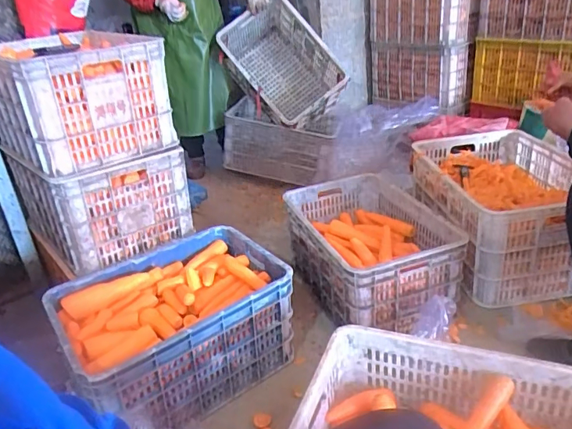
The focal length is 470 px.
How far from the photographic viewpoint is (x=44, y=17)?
5.005 feet

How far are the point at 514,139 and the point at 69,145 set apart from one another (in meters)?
1.587

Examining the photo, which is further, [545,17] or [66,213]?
[545,17]

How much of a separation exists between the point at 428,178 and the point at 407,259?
54.5cm

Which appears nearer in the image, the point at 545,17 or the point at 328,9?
the point at 545,17

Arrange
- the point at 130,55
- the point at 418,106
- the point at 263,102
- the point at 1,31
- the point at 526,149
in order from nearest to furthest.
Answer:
the point at 130,55 → the point at 1,31 → the point at 526,149 → the point at 263,102 → the point at 418,106

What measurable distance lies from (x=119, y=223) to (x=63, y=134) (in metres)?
0.265

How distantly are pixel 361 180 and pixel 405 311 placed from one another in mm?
528

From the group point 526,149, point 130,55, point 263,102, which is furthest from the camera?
point 263,102

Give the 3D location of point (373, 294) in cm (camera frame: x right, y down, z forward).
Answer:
(22.3, 20.4, 119.0)

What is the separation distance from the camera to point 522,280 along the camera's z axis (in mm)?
1375

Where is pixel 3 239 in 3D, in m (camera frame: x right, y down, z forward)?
(-0.976, 0.086, 1.601)

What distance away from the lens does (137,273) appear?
1202 mm

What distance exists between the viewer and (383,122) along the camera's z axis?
2.257 m

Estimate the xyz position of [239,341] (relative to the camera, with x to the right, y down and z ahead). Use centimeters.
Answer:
(-11.1, 30.0, 111.3)

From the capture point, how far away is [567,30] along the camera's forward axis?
1891mm

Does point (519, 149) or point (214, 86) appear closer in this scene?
point (519, 149)

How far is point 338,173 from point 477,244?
89.8 centimetres

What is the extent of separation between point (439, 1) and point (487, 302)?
1372 mm

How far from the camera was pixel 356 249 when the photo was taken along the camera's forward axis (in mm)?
1430

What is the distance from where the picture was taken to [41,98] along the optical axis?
1029mm

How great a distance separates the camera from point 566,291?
1.399 metres

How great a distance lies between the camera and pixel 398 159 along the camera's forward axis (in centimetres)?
222.9
